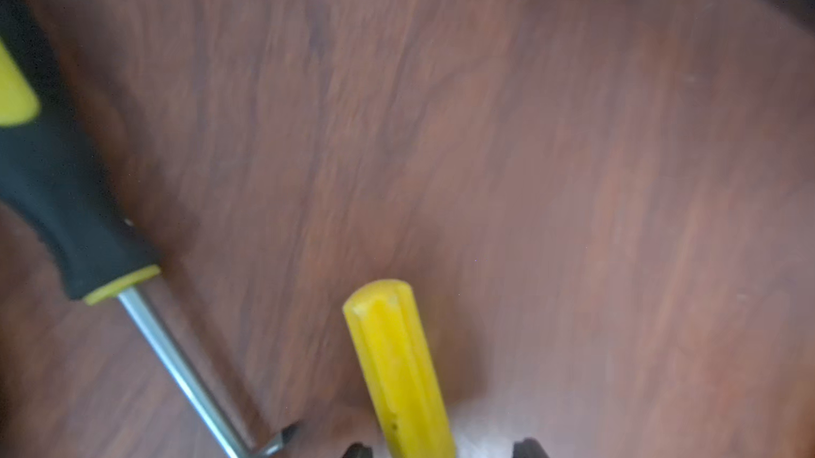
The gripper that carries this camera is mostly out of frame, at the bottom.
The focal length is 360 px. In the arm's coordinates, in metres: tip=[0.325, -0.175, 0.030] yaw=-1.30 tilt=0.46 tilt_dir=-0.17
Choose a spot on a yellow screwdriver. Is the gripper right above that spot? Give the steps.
Yellow screwdriver: pixel (408, 396)
Spot straight below the gripper: (445, 447)
Error right in the image ≈ -0.010 m
Error up in the image ≈ 0.015 m
Image right, in the arm's axes = (cos(yaw), sin(yaw)) = (cos(-1.30), sin(-1.30)) = (0.267, -0.964)
Image up, in the arm's axes = (-sin(yaw), cos(yaw)) = (0.964, 0.267)
Move = error right × image right + error up × image up = -0.010 × (0.267, -0.964) + 0.015 × (0.964, 0.267) = (0.012, 0.014) m
New position = tip + move = (0.325, -0.175) + (0.012, 0.014) = (0.337, -0.161) m
Length of the move = √(0.012² + 0.014²) = 0.018 m
Lined up (within 0.02 m)? 0.018 < 0.02, so yes
